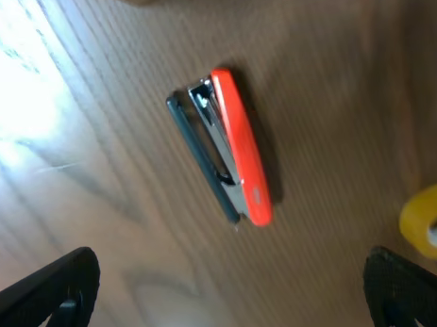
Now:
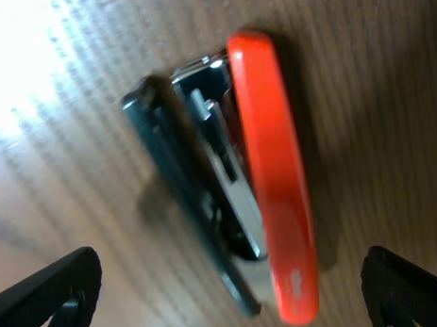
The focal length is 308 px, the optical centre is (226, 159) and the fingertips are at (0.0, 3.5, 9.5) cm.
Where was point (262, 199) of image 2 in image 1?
[233, 148]
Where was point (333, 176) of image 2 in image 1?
[273, 141]
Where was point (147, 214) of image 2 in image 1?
[173, 169]
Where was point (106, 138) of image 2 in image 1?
[152, 125]
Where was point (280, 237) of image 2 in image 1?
[245, 169]
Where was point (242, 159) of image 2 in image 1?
[222, 128]
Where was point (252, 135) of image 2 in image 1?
[225, 113]
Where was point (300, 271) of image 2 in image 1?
[258, 187]
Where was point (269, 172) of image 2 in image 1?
[235, 133]
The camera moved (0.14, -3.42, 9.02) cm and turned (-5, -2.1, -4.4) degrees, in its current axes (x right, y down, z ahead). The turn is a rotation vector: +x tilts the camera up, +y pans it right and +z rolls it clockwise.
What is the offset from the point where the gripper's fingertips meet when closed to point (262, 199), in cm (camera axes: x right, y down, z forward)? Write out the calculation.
In image 1: (233, 148)
Lens distortion: small
With the camera's turn undone = (233, 148) rotated by (5, 2.1, 4.4) degrees = (246, 122)
Shift in y = 122 − 199 = -77 px
Pixels from centre = 122 − 159 = -37 px
Depth = (focal length × move down − pixels from centre × move ahead) / shift = (308 × (-3.42) − (-37) × 9.02) / (-77) = (-1053.36 − (-333.74)) / (-77) = -719.62 / (-77) = 9.3 cm
Right of the camera = (x − centre x) × depth / focal length = (262 − 226) × 9.3 / 308 = 1.1 cm
Down from the camera = (y − centre y) × depth / focal length = (199 − 159) × 9.3 / 308 = 1.2 cm
Offset = (right, down, depth) − fingertips = (1.1, 1.2, 9.3) − (0.0, 3.5, 9.5) = (1.1, -2.3, -0.2) cm
Between the fingers? no
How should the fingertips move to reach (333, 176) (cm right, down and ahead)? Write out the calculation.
In image 1: (273, 141)
Lens distortion: small
With the camera's turn undone = (273, 141) rotated by (5, 2.1, 4.4) degrees = (287, 118)
Shift in y = 118 − 176 = -58 px
Pixels from centre = 118 − 159 = -41 px
Depth = (focal length × move down − pixels from centre × move ahead) / shift = (308 × (-3.42) − (-41) × 9.02) / (-58) = (-1053.36 − (-369.82)) / (-58) = -683.54 / (-58) = 11.8 cm
Right of the camera = (x − centre x) × depth / focal length = (333 − 226) × 11.8 / 308 = 4.1 cm
Down from the camera = (y − centre y) × depth / focal length = (176 − 159) × 11.8 / 308 = 0.7 cm
Offset = (right, down, depth) − fingertips = (4.1, 0.7, 11.8) − (0.0, 3.5, 9.5) = (4.1, -2.8, 2.3) cm
Between the fingers? no
